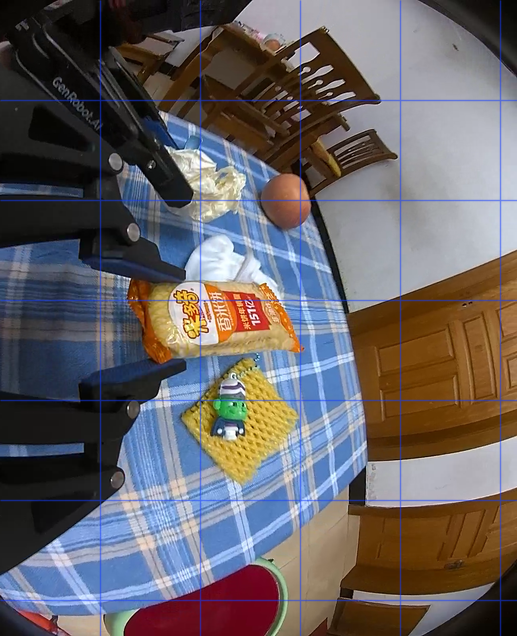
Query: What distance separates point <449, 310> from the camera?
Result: 1.128 m.
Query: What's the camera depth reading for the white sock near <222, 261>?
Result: 0.183 m.
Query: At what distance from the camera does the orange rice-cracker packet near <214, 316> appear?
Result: 0.120 m.
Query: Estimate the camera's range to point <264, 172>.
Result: 0.368 m.
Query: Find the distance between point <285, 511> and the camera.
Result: 0.186 m.
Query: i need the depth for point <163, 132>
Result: 0.121 m.
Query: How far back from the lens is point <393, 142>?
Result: 1.192 m.
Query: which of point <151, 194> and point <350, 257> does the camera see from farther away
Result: Point <350, 257>.
